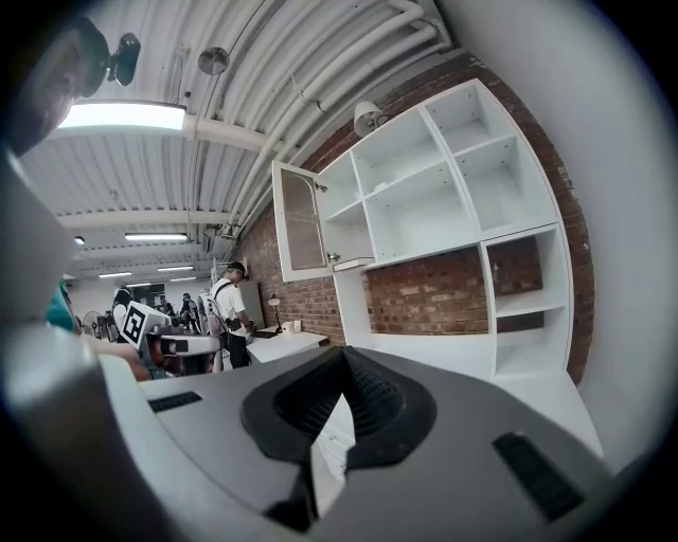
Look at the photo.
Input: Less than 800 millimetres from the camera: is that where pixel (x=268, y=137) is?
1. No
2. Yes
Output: 1.
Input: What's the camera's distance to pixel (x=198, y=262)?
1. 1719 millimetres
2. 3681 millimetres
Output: 2.
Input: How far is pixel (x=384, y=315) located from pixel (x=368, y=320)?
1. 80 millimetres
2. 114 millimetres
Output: 2.
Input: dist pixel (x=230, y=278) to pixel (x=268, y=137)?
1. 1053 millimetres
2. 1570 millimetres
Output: 2.
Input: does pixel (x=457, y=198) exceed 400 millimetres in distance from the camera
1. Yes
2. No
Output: 1.
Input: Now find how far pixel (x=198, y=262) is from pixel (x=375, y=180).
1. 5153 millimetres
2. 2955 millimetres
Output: 1.
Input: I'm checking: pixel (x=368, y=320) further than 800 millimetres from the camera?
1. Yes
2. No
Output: 1.
